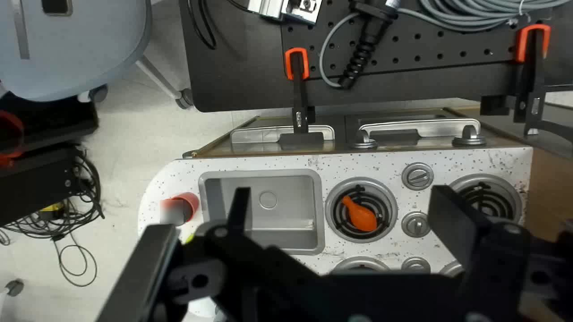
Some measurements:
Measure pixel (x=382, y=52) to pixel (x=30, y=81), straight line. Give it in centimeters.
83.0 centimeters
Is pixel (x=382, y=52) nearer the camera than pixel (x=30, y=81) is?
yes
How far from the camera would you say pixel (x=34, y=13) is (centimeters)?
73.7 centimeters
